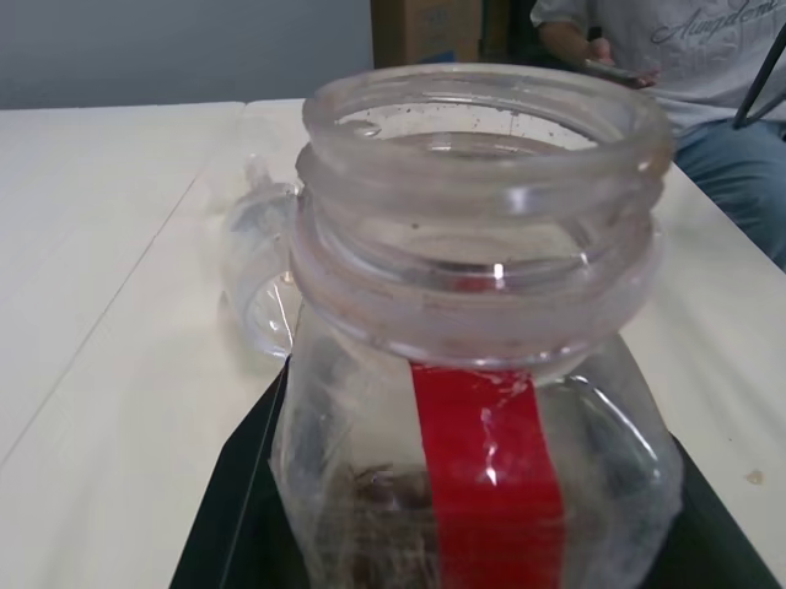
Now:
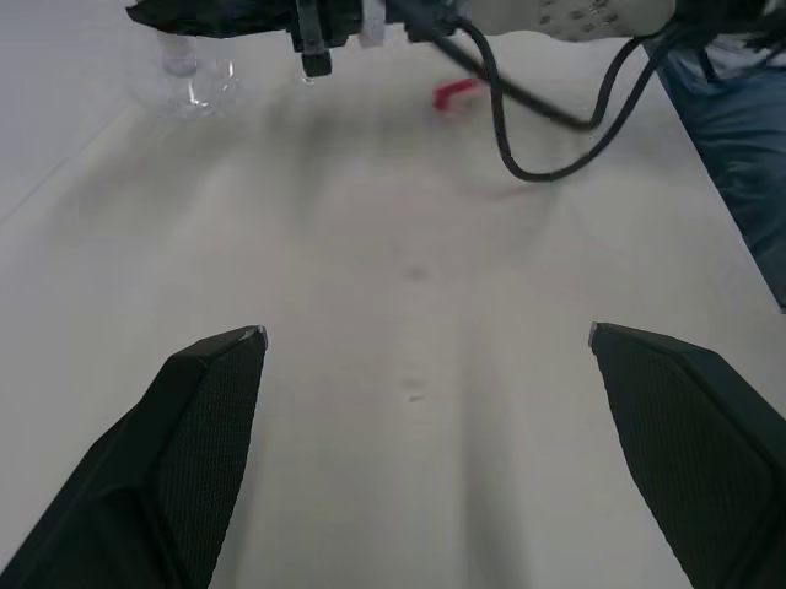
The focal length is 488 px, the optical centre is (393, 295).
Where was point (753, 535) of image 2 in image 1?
on the gripper
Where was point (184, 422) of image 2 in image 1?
on the gripper
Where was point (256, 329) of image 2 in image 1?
on the gripper
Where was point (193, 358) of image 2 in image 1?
on the gripper
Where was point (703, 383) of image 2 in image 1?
on the gripper
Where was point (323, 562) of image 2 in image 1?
out of view
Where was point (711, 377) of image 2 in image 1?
on the gripper
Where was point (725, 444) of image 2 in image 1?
on the gripper
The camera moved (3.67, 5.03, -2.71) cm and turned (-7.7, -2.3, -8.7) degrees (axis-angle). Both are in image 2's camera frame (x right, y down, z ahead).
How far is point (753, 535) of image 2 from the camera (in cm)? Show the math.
Same point in image 1: it moves with the camera, so can't triangulate
Depth ≈ 5.9 cm
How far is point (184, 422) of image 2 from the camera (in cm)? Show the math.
Same point in image 1: it moves with the camera, so can't triangulate
Depth ≈ 6.5 cm
